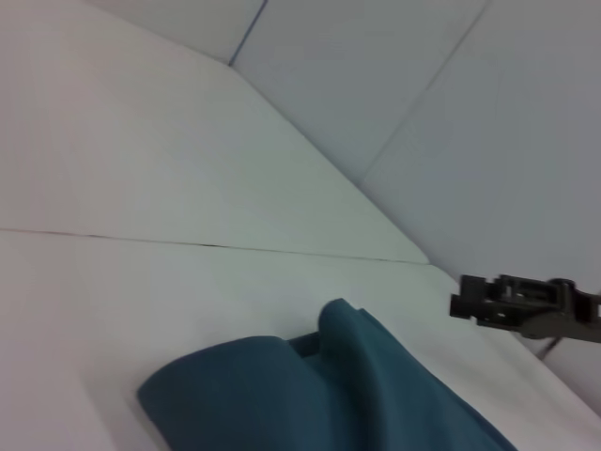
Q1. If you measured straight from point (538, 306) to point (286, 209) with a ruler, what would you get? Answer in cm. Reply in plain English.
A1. Roughly 30.4 cm in a straight line.

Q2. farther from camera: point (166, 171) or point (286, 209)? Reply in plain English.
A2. Point (286, 209).

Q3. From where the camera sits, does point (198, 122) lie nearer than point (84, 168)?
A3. nope

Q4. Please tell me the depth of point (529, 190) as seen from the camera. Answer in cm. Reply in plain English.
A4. About 80.0 cm.

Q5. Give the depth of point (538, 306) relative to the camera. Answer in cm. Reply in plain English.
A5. 46.3 cm from the camera.

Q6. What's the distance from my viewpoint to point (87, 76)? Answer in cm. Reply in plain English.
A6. Somewhere near 64.5 cm.

